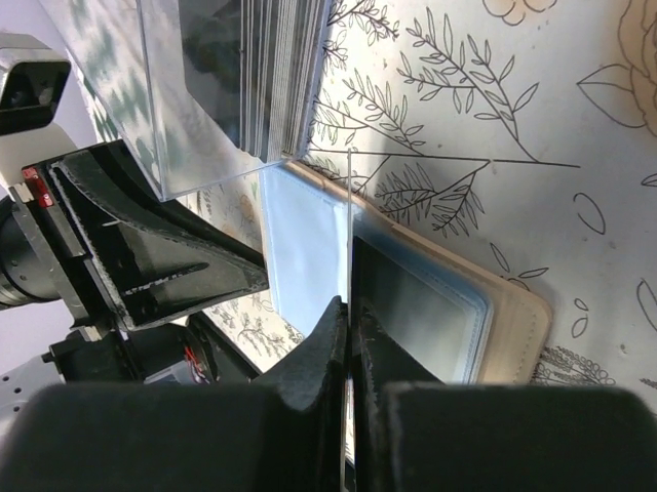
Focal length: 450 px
Can you tell how far the spot at pixel (407, 170) is from the camera?
(A) 7.8 cm
(B) 4.2 cm
(C) 14.6 cm
(D) 2.2 cm
Answer: C
Does the camera see the spot at pixel (28, 45) at a greater distance than the spot at pixel (624, 311)?
(A) Yes
(B) No
Answer: A
closest to cam between the spot at pixel (188, 63) and the spot at pixel (570, 68)?
(A) the spot at pixel (188, 63)
(B) the spot at pixel (570, 68)
Answer: B
ok so the spot at pixel (607, 334) and the spot at pixel (335, 54), which one is further away from the camera in this shot
(A) the spot at pixel (607, 334)
(B) the spot at pixel (335, 54)
Answer: B
How much is the distance from the spot at pixel (607, 334) to the spot at pixel (407, 170)?
(A) 7.5 cm
(B) 16.2 cm
Answer: A
